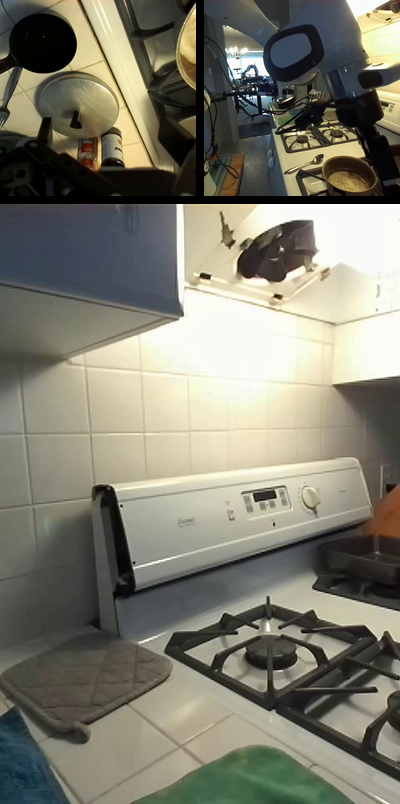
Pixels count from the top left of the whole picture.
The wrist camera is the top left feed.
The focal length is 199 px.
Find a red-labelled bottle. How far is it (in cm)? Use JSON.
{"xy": [87, 152], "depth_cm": 41.4}
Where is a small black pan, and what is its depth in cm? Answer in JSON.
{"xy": [43, 43], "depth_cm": 32.5}
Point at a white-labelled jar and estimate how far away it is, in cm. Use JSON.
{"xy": [112, 148], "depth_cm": 39.2}
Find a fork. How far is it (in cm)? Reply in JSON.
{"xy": [8, 100], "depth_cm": 40.9}
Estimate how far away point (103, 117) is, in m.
0.380
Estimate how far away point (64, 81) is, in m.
0.344
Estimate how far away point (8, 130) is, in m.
0.486
